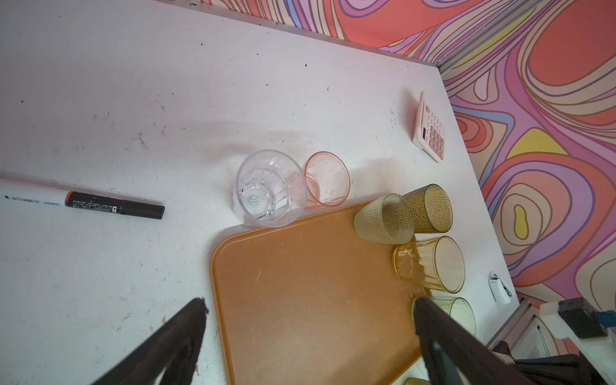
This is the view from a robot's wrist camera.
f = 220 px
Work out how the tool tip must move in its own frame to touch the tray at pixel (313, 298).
0.8 centimeters right, then 19.1 centimeters down, then 15.7 centimeters forward
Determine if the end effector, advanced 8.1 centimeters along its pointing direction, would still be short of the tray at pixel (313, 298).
yes
